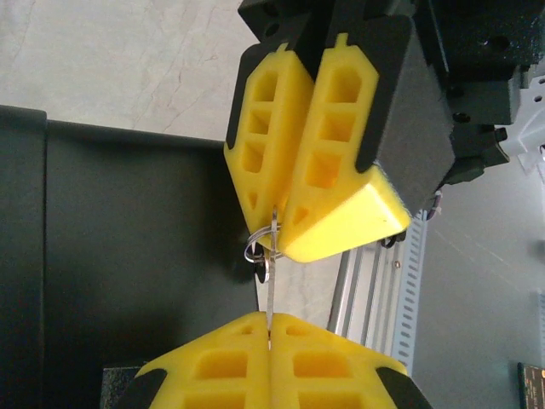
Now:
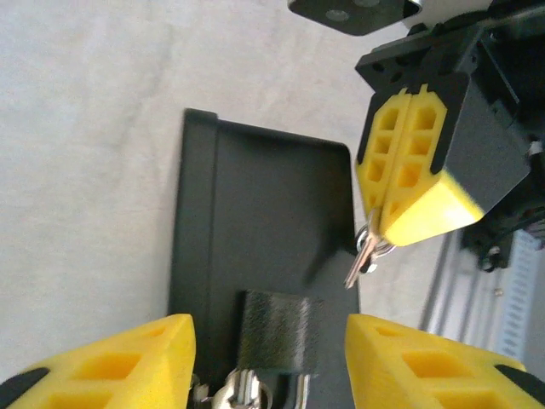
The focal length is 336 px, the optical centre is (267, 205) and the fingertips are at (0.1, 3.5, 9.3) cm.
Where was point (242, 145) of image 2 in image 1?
[83, 154]
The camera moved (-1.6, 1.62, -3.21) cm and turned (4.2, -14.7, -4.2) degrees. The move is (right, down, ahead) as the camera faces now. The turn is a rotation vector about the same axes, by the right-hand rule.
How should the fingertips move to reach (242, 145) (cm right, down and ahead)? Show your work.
Same point in image 1: (83, 154)
Lens distortion: small
With the camera's turn undone = (83, 154) rotated by (-4.2, 14.7, 4.2) degrees = (187, 174)
Parallax in x = 187 − 242 = -55 px
Pixels from centre = 187 − 267 = -80 px
Depth = (focal length × move right − pixels from centre × move ahead) ÷ parallax = (336 × (-1.6) − (-80) × (-3.21)) ÷ (-55) = (-537.6 − 256.8) ÷ (-55) = -794.4 ÷ (-55) = 14.4 cm
Right of the camera = (x − centre x) × depth ÷ focal length = (242 − 267) × 14.4 ÷ 336 = -1.1 cm
Down from the camera = (y − centre y) × depth ÷ focal length = (145 − 205) × 14.4 ÷ 336 = -2.6 cm
Offset = (right, down, depth) − fingertips = (-1.1, -2.6, 14.4) − (0.1, 3.5, 9.3) = (-1.2, -6.1, 5.1) cm
Between the fingers? no
